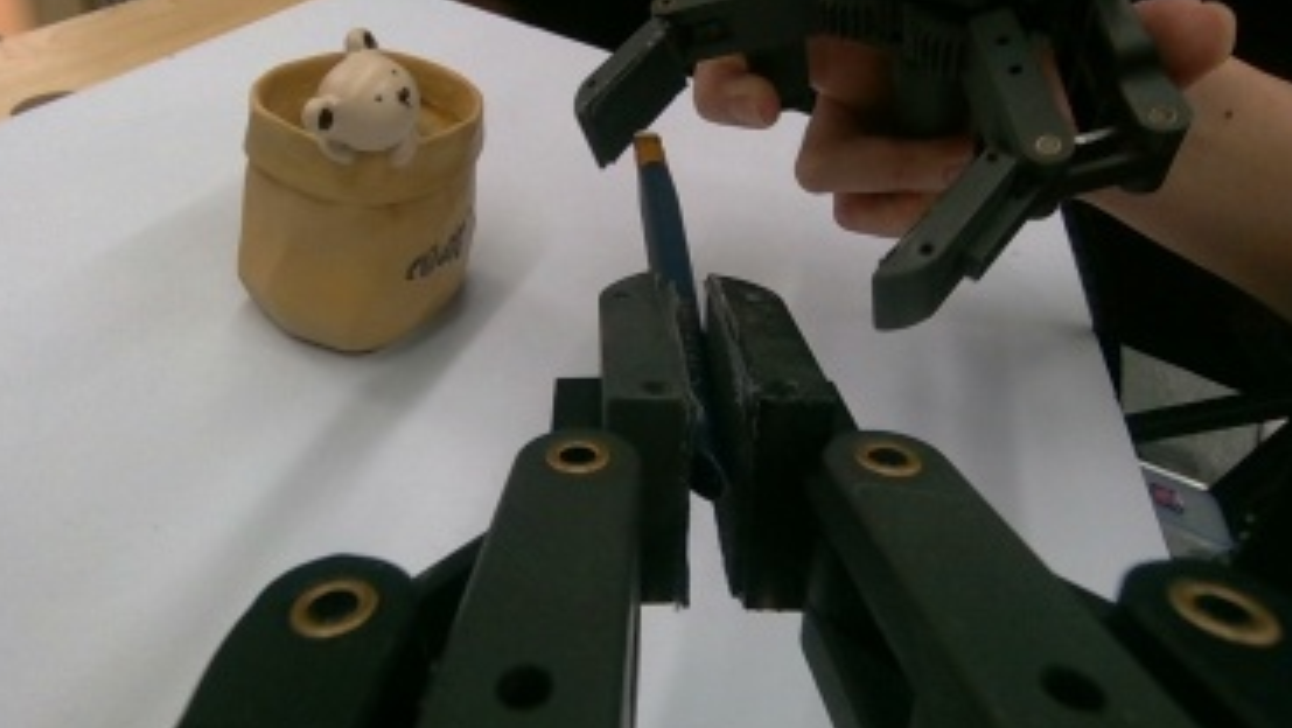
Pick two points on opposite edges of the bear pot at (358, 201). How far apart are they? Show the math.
Physical size ≈ 7.3 cm
Edge pixels: (245, 181), (475, 202)
Size in pixels = √((475 - 245)² + (202 - 181)²) = 231 px
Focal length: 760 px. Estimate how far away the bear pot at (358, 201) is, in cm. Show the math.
Distance = focal length · physical size / size in pixels = 760 · 7.3 / 231 = 24.0 cm
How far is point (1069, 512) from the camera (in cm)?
27.7
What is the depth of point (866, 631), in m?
0.072
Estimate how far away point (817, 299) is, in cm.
34.7
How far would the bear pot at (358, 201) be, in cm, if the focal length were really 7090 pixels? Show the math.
Distance = focal length · physical size / size in pixels = 7090 · 7.3 / 231 = 224.1 cm
